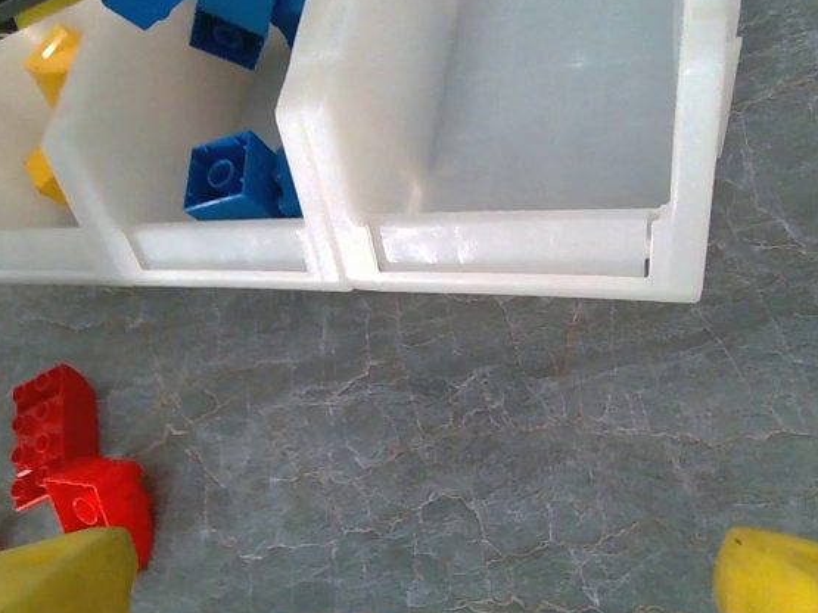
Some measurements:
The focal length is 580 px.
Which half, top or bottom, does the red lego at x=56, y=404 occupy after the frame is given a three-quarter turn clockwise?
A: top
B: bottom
B: bottom
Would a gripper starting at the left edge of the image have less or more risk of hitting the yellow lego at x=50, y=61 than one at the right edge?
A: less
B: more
B: more
